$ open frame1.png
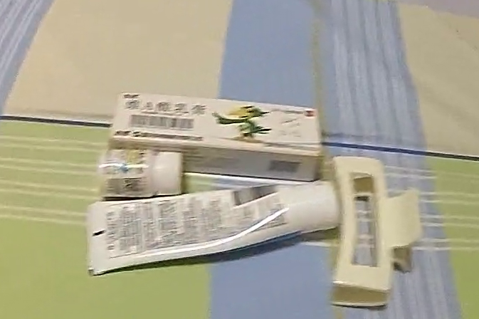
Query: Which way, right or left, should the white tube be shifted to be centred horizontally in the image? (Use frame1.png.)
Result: right
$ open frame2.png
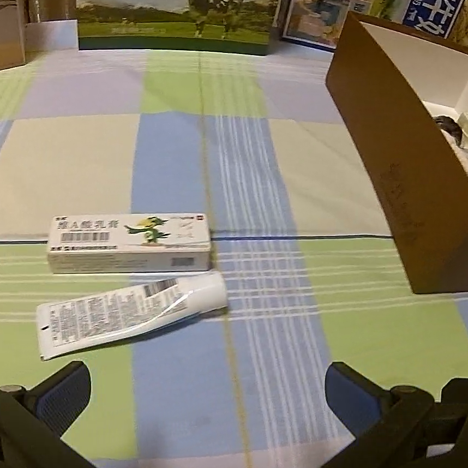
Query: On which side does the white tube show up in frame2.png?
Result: left
